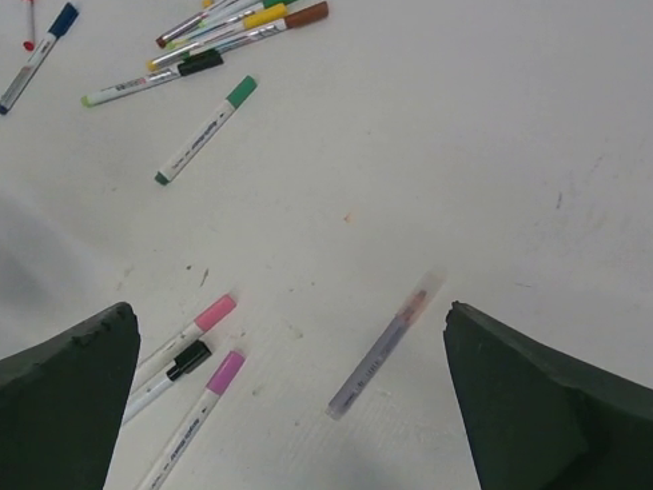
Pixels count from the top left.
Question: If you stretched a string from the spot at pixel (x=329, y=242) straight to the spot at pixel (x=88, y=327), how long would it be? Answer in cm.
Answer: ~28.2 centimetres

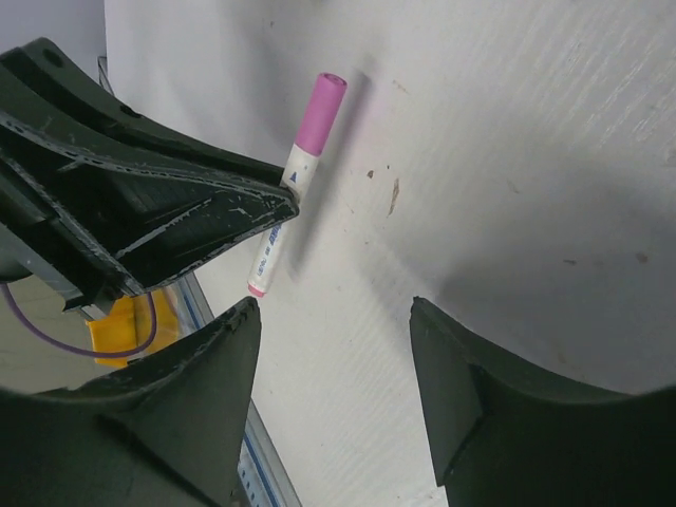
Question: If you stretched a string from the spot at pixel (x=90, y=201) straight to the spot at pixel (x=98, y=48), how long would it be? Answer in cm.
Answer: ~66.3 centimetres

